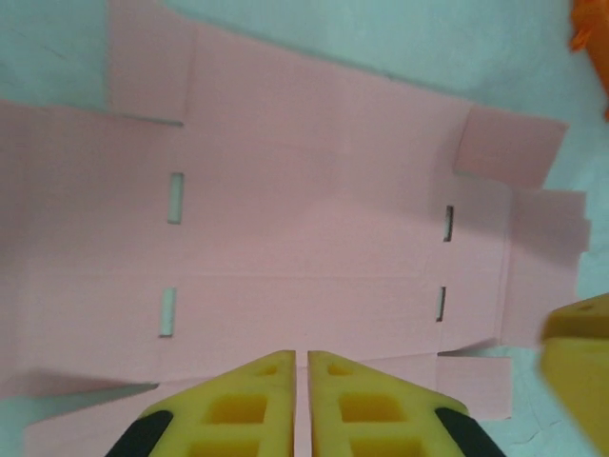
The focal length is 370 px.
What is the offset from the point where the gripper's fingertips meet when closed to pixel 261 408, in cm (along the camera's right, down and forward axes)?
(-0.8, -0.1, -2.2)

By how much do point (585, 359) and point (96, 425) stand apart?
0.170 metres

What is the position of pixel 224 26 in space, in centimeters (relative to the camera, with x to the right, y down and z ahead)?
(-3.1, -8.3, 15.2)

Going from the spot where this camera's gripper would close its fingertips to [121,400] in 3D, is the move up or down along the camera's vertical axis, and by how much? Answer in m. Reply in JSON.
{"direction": "down", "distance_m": 0.031}

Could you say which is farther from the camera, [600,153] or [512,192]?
[600,153]

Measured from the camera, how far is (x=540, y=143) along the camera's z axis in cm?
19.1

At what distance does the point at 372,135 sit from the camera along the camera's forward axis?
186mm

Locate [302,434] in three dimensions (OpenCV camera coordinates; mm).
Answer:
(1, 97, 177)

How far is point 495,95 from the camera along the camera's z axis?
0.223m

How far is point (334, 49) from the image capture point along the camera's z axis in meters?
0.174

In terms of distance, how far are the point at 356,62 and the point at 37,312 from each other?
0.170m

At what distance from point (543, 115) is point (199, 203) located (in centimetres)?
23.1

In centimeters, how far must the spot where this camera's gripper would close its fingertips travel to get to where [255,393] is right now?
2.5

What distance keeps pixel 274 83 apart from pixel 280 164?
0.035m

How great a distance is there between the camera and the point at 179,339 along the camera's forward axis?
151mm

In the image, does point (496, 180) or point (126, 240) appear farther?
point (496, 180)

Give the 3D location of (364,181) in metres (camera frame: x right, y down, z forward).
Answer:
(0.033, -0.024, 0.185)

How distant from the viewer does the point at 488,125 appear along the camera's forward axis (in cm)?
21.1

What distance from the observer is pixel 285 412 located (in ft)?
0.206

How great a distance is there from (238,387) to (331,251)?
11.4 cm

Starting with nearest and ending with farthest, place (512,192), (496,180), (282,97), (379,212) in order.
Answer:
(282,97)
(379,212)
(496,180)
(512,192)

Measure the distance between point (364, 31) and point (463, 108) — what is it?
7.4 centimetres

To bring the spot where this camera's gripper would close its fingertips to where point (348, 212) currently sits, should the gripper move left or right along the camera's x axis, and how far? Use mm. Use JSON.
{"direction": "right", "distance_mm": 23}

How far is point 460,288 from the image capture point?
8.58 inches

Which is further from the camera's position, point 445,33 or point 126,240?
point 445,33

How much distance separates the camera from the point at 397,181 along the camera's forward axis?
194 mm

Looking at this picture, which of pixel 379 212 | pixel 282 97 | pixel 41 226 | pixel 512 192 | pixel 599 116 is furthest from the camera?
pixel 599 116
